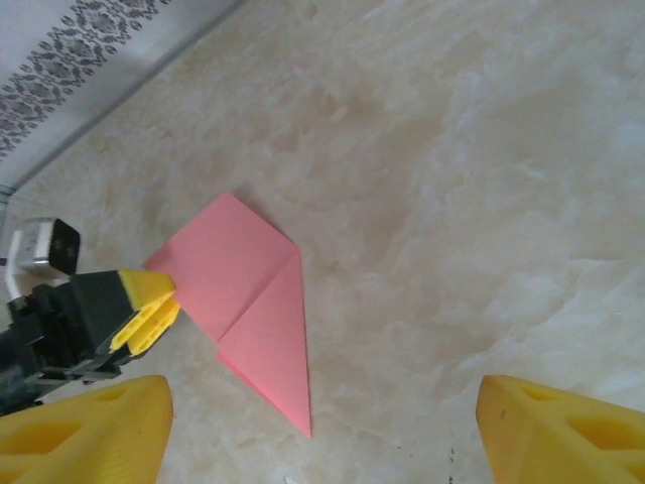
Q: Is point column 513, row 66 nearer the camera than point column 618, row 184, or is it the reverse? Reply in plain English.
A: I'd say point column 618, row 184.
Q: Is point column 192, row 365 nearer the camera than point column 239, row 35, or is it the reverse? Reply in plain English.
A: I'd say point column 192, row 365.
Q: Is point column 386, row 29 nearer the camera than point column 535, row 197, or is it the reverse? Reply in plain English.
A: I'd say point column 535, row 197.
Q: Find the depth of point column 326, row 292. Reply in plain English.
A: That's 11.7 inches.
